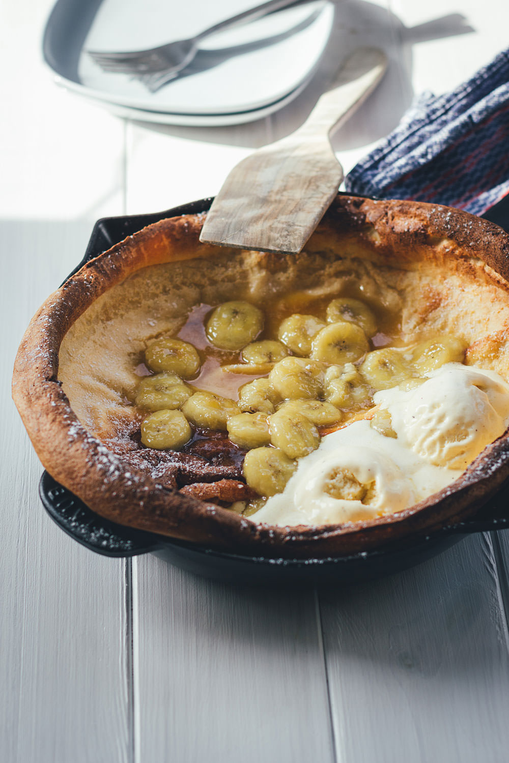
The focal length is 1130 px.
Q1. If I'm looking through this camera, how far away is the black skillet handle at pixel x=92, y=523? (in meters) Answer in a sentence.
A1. The camera sees the black skillet handle at pixel x=92, y=523 at a depth of 0.618 meters.

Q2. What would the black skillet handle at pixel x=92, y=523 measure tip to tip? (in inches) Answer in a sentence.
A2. The estimate for the length of the black skillet handle at pixel x=92, y=523 is 2.6 inches.

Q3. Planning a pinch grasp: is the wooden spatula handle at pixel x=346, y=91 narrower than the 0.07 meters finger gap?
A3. yep

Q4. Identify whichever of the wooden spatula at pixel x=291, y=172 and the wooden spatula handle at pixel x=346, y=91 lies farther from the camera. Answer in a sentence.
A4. Of the wooden spatula at pixel x=291, y=172 and the wooden spatula handle at pixel x=346, y=91, the one farther from the camera is the wooden spatula handle.

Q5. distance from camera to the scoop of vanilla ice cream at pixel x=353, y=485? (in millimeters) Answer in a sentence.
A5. Along the camera's viewing axis, the scoop of vanilla ice cream at pixel x=353, y=485 is 641 millimeters out.

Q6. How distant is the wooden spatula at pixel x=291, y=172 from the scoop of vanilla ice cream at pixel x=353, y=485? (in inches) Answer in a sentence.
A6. The direct distance between the scoop of vanilla ice cream at pixel x=353, y=485 and the wooden spatula at pixel x=291, y=172 works out to 10.0 inches.

